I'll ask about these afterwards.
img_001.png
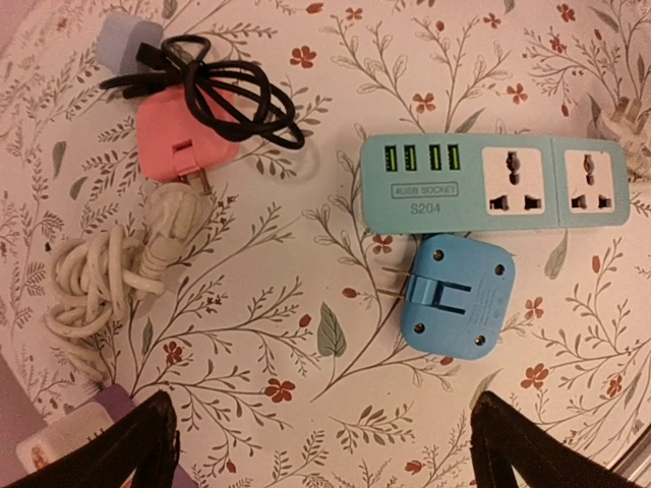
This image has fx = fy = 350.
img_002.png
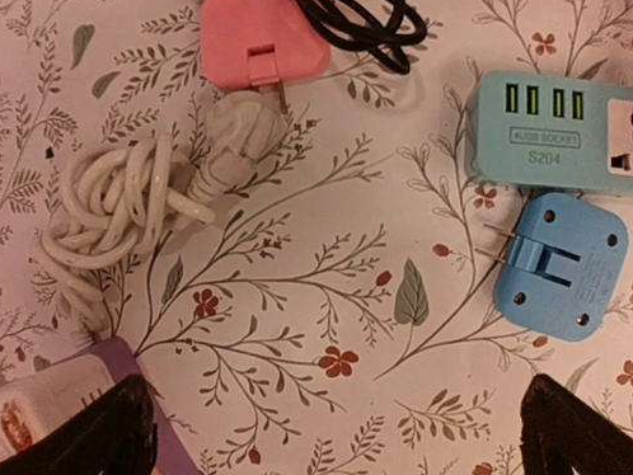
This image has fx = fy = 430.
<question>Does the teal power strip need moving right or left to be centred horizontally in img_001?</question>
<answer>left</answer>
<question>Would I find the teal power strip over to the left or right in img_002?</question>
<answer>right</answer>
